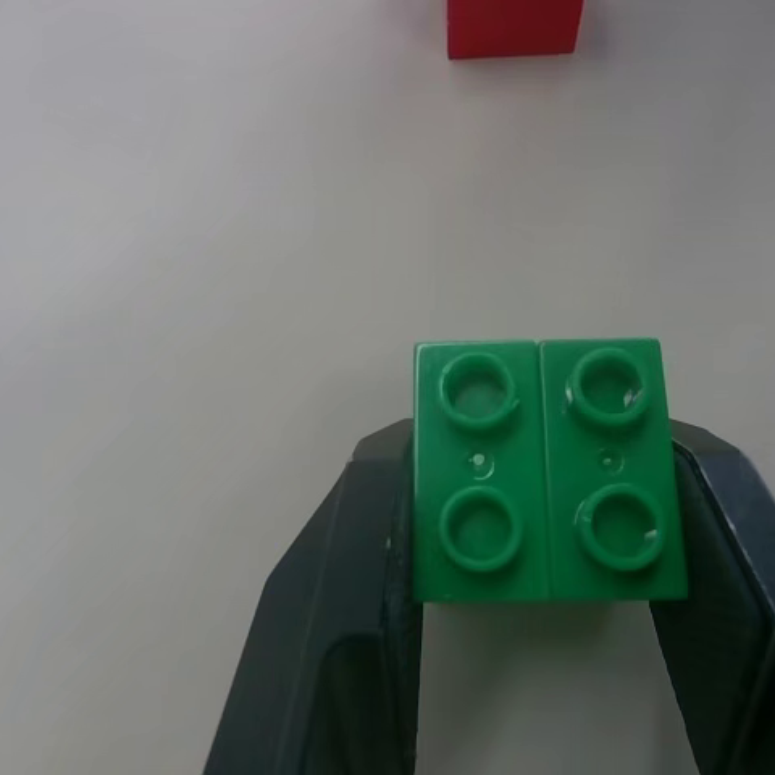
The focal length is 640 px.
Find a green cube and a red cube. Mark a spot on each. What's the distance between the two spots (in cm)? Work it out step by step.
Green cube: at (546, 496), depth ≈ 7.7 cm
Red cube: at (485, 28), depth ≈ 15.1 cm
Difference in the image plane ≈ 9.9 cm
Depth difference = 15.1 − 7.7 = 7.4 cm
Distance = √(difference in the image plane² + depth difference²) = √(9.9² + 7.4²) = 12.4 cm
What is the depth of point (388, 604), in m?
0.063
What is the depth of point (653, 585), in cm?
7.3
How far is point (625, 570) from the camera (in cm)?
7.2
